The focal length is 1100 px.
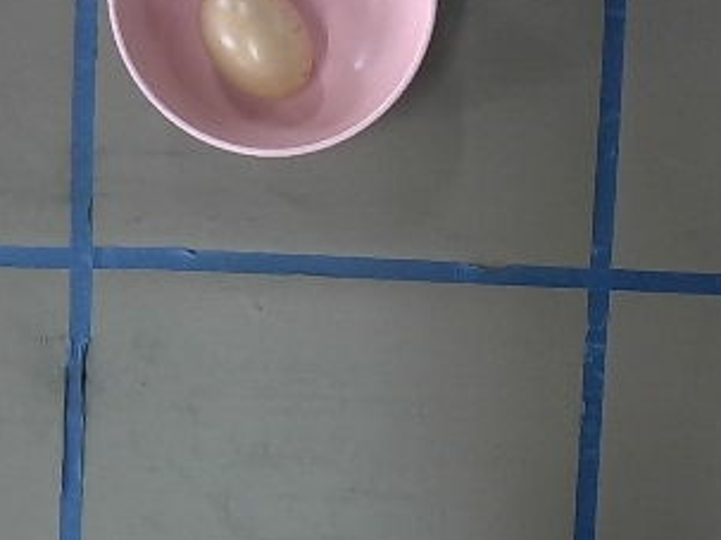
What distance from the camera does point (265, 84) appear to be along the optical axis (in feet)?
1.630

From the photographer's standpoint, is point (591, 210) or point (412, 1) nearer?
point (412, 1)

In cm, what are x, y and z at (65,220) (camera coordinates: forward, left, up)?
(51.7, 13.7, 2.3)

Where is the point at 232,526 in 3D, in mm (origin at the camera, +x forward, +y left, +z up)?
(519, 60, -121)

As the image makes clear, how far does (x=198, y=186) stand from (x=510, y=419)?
181 mm

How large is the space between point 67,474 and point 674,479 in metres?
0.284

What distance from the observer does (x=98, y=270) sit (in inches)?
20.36

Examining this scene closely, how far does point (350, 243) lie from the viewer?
20.08 inches

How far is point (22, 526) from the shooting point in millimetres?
524

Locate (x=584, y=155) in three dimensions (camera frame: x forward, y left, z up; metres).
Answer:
(0.502, -0.103, 0.052)

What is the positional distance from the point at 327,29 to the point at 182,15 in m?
0.065

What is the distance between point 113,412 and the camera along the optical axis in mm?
520

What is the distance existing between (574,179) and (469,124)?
0.178ft

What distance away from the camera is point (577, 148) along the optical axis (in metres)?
0.502

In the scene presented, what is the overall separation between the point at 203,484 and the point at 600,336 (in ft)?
0.650

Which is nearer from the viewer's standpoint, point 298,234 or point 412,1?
point 412,1

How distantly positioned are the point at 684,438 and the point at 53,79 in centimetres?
33.6

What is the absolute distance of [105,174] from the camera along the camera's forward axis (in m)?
0.515

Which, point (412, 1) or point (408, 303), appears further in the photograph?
point (408, 303)

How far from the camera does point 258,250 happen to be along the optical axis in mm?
513

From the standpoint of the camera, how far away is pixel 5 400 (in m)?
0.522
